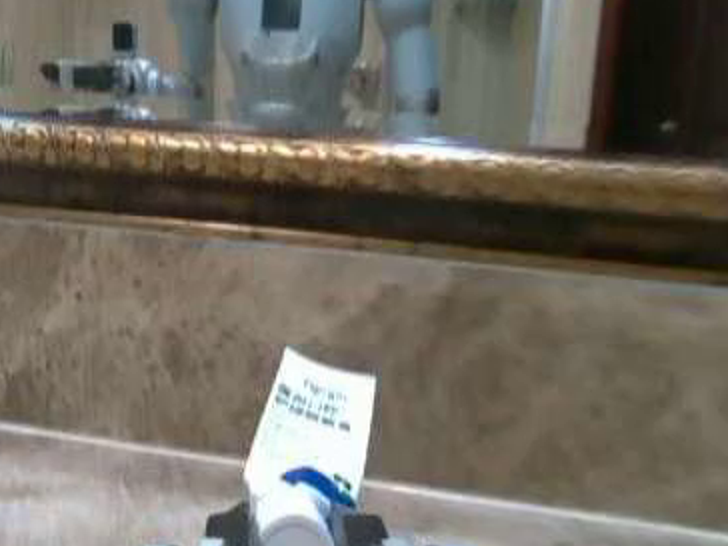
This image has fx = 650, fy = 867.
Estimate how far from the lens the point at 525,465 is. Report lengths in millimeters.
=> 456 mm
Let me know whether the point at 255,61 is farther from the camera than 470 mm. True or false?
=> true
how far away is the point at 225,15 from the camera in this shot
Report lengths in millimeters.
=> 1156 mm
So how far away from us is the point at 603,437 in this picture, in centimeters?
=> 45.3 cm
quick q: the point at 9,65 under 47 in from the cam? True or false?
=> false
